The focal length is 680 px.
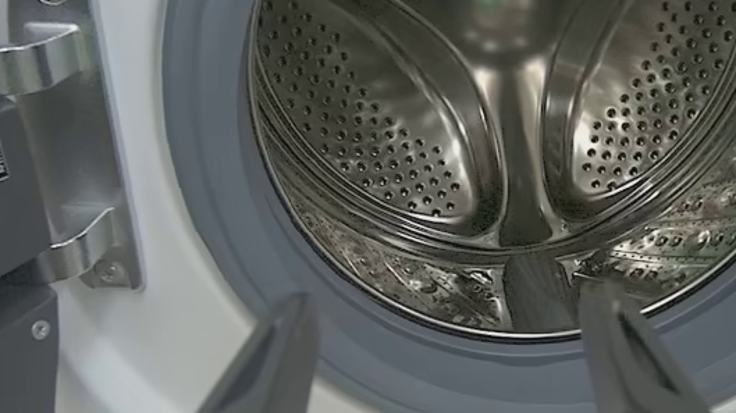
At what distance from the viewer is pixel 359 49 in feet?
1.749

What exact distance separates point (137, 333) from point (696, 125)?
392 mm

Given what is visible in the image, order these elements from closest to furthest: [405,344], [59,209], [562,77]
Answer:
1. [59,209]
2. [405,344]
3. [562,77]

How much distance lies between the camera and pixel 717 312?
324 mm

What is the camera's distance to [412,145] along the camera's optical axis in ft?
1.918

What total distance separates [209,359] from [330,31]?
29.5 centimetres

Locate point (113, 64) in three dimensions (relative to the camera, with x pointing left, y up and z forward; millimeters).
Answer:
(90, 50, 254)

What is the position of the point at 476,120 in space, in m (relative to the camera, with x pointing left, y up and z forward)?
(-0.090, 0.072, 0.566)

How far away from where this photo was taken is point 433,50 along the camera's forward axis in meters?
0.537

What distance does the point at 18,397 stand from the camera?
0.818 feet

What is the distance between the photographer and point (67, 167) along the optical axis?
26.5 cm

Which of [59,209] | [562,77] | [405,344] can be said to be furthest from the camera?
[562,77]

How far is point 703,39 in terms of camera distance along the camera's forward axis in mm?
456

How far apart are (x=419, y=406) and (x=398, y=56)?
11.97 inches

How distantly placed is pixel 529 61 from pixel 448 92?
0.230ft

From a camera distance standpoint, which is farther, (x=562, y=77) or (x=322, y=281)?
(x=562, y=77)

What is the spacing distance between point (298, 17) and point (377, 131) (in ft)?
0.374

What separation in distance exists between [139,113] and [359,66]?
298 millimetres

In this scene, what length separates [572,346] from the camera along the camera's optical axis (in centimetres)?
36.1

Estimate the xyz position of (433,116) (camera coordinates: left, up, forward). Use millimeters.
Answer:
(-54, 75, 571)

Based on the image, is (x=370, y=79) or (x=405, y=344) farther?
(x=370, y=79)

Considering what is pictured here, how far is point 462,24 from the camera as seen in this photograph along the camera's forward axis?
521 millimetres

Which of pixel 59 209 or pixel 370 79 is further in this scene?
pixel 370 79
